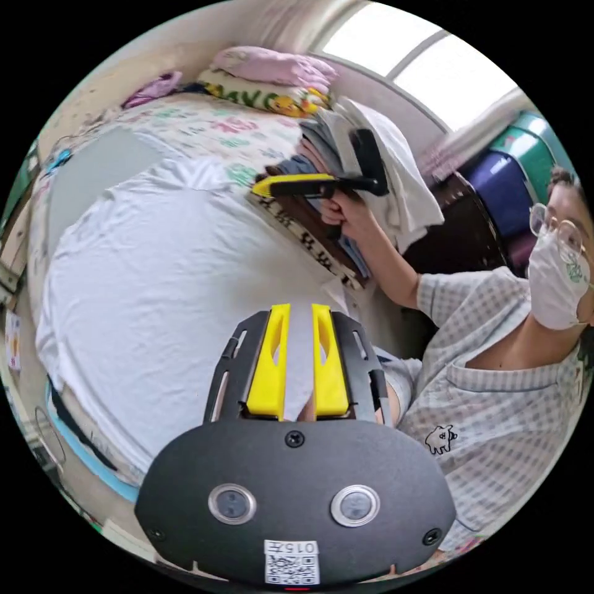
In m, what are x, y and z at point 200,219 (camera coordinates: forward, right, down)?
(0.276, -0.190, -0.161)

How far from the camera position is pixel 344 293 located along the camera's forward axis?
0.355 metres

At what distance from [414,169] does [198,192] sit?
462 mm

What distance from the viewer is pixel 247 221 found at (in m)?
0.315

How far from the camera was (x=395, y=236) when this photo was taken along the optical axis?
32.7cm

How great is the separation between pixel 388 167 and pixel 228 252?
0.342m

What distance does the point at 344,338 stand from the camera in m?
0.091

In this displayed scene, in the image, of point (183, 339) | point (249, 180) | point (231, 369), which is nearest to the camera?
point (231, 369)

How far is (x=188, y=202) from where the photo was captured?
275 mm

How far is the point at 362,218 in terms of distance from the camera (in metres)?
0.250

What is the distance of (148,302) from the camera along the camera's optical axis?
0.688ft

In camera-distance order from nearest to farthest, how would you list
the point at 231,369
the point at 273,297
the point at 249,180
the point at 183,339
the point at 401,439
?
1. the point at 401,439
2. the point at 231,369
3. the point at 183,339
4. the point at 273,297
5. the point at 249,180

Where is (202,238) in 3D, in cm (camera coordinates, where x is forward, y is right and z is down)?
(27.0, -17.4, -11.7)

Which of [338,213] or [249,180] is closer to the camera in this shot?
[338,213]

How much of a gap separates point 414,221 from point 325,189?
8.92 inches

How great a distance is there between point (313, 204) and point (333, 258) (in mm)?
131

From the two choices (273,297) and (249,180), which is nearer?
(273,297)

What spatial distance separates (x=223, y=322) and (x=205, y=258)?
114mm

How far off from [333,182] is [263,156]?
0.385 m

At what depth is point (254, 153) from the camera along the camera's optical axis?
0.404 meters

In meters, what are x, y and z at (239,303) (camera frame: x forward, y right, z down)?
(0.267, -0.095, 0.000)

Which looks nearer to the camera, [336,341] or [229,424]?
[229,424]

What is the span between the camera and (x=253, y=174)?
0.376 metres
